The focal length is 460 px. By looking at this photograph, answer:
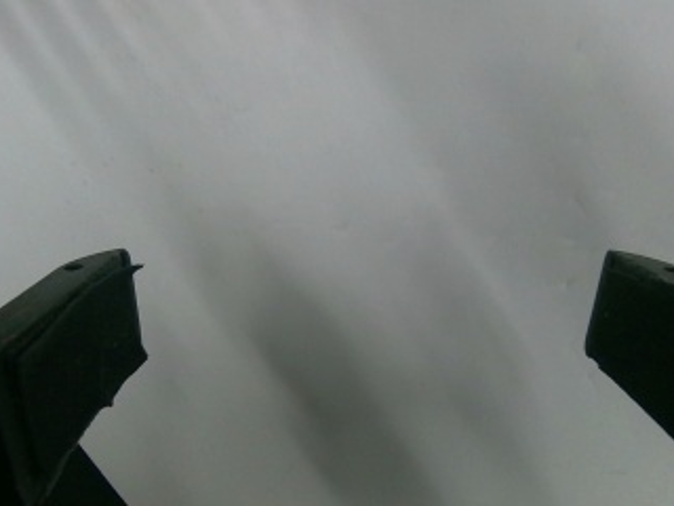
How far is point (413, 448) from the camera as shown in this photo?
0.14 meters

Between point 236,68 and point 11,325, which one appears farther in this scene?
point 236,68

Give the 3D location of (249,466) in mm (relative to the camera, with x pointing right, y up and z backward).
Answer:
(-26, -64, -135)

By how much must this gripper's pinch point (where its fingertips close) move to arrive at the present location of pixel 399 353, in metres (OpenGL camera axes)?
(0.012, -0.022, -0.019)

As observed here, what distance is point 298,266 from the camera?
130 millimetres

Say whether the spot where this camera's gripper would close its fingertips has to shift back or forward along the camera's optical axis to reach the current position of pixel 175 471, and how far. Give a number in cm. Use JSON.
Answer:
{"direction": "forward", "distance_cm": 2.3}

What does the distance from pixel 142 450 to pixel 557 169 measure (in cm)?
14.4

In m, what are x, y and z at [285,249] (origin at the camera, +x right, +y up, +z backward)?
(-0.015, 0.001, -0.129)

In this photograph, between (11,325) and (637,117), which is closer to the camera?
(11,325)

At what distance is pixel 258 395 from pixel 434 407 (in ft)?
0.17

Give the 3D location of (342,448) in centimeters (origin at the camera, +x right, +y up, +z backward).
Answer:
(0.1, -5.8, -13.5)

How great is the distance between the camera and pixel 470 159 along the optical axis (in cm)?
12.6

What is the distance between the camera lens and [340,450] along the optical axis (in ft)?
0.44

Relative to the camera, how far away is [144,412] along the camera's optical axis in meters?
0.13

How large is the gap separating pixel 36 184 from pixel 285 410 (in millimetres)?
96

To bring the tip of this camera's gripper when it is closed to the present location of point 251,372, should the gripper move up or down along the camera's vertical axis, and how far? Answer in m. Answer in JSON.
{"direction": "down", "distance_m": 0.028}

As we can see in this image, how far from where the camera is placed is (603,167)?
12.6cm

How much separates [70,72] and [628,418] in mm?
185

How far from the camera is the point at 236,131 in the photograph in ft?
0.41

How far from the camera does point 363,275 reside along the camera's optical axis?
0.13 m

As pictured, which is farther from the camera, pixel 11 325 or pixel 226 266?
pixel 226 266

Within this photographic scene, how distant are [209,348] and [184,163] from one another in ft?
0.17

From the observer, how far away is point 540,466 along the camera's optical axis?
135 mm

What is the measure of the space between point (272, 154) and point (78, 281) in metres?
0.07

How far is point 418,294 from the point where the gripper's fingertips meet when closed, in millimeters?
25
